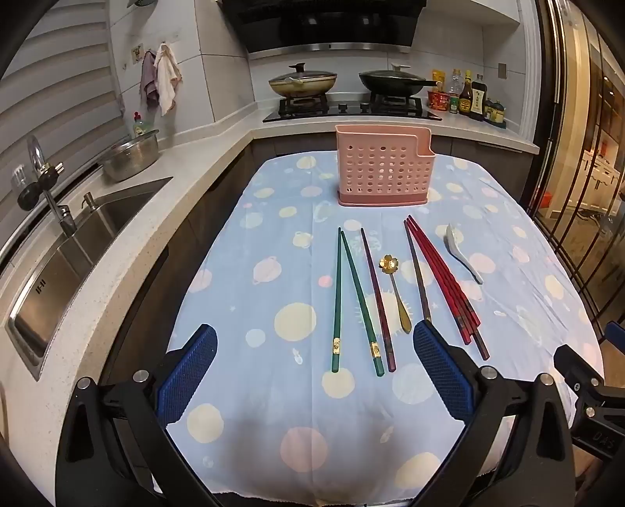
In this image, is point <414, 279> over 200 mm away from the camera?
Yes

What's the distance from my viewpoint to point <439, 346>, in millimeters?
83

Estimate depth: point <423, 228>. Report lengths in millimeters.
389

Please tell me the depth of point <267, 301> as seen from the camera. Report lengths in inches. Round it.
12

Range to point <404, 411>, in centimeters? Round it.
19

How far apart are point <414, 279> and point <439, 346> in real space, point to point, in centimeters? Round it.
25

